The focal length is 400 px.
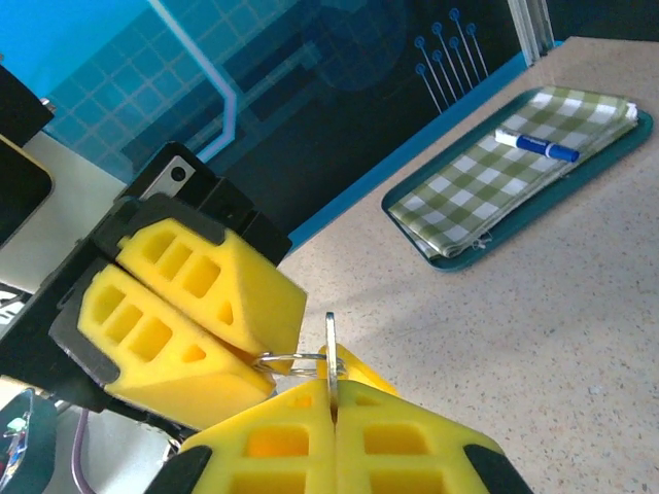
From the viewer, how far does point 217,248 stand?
109 millimetres

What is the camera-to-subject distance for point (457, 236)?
0.510m

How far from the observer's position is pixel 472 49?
2.366ft

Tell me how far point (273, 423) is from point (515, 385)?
1.177 ft

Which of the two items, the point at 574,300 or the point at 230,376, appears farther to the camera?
the point at 574,300

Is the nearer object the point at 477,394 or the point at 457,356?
the point at 477,394

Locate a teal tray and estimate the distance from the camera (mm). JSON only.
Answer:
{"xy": [577, 181], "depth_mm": 470}

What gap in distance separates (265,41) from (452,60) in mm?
338

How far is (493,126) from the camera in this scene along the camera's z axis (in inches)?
24.21

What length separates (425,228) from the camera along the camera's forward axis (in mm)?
541

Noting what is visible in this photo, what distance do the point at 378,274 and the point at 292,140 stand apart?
293 millimetres

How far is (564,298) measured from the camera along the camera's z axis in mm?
395

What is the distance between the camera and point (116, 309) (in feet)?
0.368

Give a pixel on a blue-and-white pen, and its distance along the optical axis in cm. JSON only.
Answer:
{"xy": [535, 146], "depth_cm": 52.4}

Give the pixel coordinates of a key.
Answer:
(330, 345)

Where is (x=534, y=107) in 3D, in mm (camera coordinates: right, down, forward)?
(301, -212, 591)

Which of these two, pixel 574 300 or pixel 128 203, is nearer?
pixel 128 203

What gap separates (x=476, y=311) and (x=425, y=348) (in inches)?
2.70

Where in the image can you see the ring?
[293,360]

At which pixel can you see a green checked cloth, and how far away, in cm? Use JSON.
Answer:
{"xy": [515, 170], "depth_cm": 53.3}

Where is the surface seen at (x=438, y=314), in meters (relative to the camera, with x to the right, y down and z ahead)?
(0.124, 0.073, 0.465)

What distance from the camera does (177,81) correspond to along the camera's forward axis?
23.53 inches
